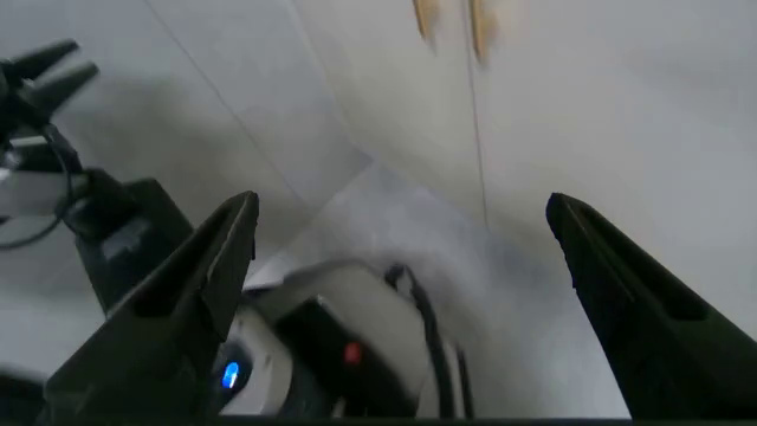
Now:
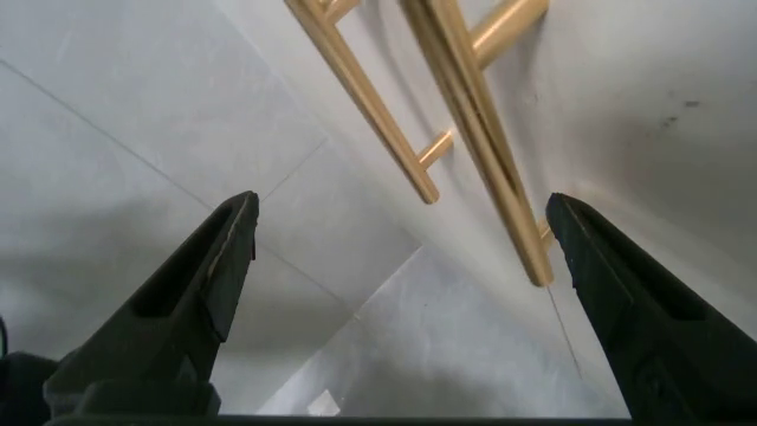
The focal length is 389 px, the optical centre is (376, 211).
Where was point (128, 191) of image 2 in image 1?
[165, 69]
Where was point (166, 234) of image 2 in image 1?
[185, 116]
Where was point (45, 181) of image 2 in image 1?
[106, 48]
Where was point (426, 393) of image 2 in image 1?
[375, 267]
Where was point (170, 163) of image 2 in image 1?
[200, 53]
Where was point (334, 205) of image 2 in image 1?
[310, 116]
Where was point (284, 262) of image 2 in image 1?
[267, 160]
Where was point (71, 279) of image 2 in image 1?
[107, 140]
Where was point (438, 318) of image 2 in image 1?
[384, 217]
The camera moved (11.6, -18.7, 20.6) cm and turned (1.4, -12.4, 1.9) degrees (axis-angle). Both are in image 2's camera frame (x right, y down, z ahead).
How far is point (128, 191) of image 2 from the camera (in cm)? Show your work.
In image 1: (165, 69)
Lens distortion: small
Without the rotation = (165, 69) rotated by (-1.4, 12.4, -1.9) degrees = (261, 96)
Shift in x = 261 - 128 = 133 px
Pixels from centre = 261 - 376 = -115 px
Depth = (focal length * move right - pixels from centre * move ahead) / shift = (389 * 11.6 - (-115) * 20.6) / 133 = (4512.4 - (-2369)) / 133 = 6881.4 / 133 = 51.7 cm
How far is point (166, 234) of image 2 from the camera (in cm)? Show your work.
In image 1: (185, 116)
Lens distortion: small
Without the rotation = (185, 116) rotated by (-1.4, 12.4, -1.9) degrees = (279, 137)
Shift in x = 279 - 166 = 113 px
Pixels from centre = 279 - 376 = -97 px
Depth = (focal length * move right - pixels from centre * move ahead) / shift = (389 * 11.6 - (-97) * 20.6) / 113 = (4512.4 - (-1998.2)) / 113 = 6510.6 / 113 = 57.6 cm
